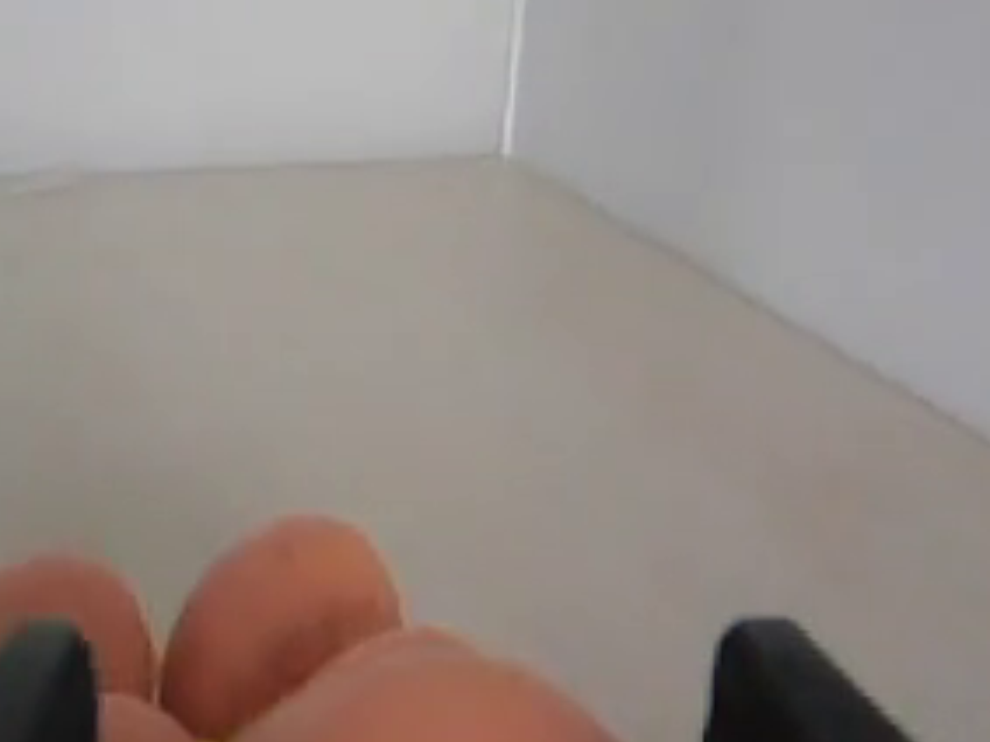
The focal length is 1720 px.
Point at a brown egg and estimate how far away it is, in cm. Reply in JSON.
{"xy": [306, 589], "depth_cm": 30.6}
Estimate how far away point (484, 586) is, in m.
0.45
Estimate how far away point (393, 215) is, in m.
0.75
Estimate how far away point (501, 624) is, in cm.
43.0
